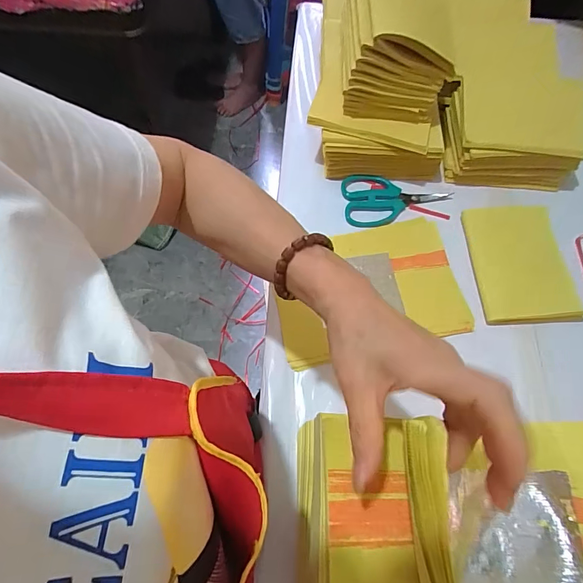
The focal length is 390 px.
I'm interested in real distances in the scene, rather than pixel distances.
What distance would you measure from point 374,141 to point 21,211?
0.44 metres

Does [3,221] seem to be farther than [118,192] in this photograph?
No

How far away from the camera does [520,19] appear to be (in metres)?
0.65

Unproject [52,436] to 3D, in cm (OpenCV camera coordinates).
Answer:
(-9.1, 5.5, 14.9)

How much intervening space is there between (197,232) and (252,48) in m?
1.84

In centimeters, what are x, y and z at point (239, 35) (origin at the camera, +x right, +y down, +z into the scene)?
(-20.7, -102.1, 156.0)

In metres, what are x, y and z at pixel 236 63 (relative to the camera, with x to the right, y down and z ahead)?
(-0.264, -1.096, 1.884)

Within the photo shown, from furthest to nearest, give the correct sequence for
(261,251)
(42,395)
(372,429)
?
1. (261,251)
2. (372,429)
3. (42,395)

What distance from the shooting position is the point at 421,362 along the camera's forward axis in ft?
0.64

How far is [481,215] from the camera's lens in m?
0.55

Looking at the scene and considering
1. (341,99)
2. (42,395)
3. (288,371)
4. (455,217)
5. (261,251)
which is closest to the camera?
(42,395)

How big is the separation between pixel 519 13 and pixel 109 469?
0.86 m

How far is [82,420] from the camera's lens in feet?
0.49

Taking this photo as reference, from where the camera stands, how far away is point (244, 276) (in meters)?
1.50

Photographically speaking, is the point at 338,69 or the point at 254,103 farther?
the point at 254,103

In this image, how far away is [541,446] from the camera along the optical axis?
10.46 inches

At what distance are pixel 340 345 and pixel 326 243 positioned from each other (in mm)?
89

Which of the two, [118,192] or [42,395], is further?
[118,192]

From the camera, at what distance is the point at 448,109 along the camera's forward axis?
60.9 centimetres

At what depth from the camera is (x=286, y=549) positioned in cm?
41.2

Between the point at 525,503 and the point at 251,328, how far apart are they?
3.895 feet

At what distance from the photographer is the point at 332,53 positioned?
0.55 metres

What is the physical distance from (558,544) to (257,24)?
5.617ft
